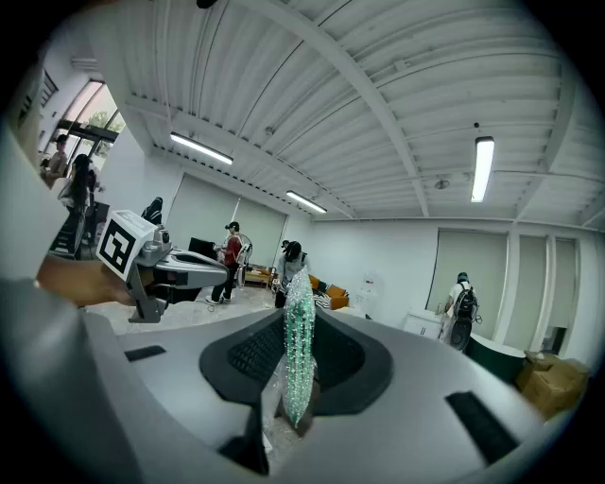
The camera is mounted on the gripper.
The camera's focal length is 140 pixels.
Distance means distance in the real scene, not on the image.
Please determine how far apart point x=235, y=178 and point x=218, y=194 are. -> 71 centimetres
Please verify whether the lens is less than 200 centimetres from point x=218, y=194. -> no
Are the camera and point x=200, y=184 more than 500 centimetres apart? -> no
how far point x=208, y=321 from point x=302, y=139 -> 303 centimetres
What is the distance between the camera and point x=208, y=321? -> 174 centimetres
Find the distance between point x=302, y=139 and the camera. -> 181 centimetres
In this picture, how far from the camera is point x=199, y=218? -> 353 centimetres
